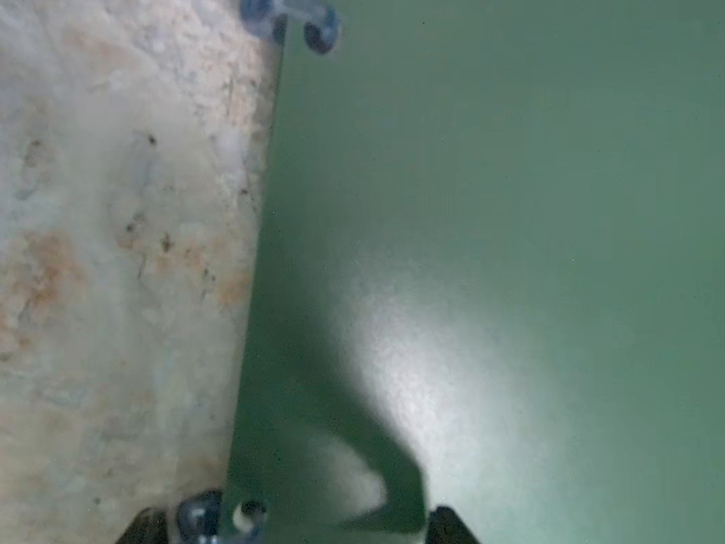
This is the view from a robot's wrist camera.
Find: distance between gripper tips and the dark green notebook at (609, 301).
Options: 5.4 centimeters | 11.6 centimeters | 7.9 centimeters | 3.7 centimeters
7.9 centimeters

